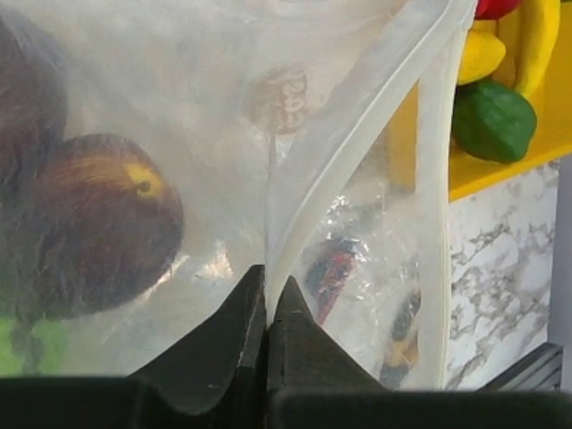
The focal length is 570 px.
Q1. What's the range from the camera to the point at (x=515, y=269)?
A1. From the lens, the point at (x=515, y=269) is about 30.2 inches away.

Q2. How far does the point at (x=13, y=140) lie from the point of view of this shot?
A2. The camera sees the point at (x=13, y=140) at a depth of 11.5 inches.

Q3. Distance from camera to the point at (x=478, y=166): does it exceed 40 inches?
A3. No

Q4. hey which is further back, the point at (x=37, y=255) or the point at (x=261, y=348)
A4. When the point at (x=37, y=255) and the point at (x=261, y=348) are compared by camera distance, the farther is the point at (x=37, y=255).

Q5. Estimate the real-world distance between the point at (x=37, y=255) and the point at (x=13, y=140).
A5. The Euclidean distance from the point at (x=37, y=255) to the point at (x=13, y=140) measures 2.4 inches.

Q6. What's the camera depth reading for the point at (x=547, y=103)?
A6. The point at (x=547, y=103) is at a depth of 29.4 inches.

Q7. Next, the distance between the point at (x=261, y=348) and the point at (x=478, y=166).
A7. The actual distance between the point at (x=261, y=348) and the point at (x=478, y=166) is close to 21.0 inches.

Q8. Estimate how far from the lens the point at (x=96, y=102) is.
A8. The point at (x=96, y=102) sits 12.1 inches from the camera.

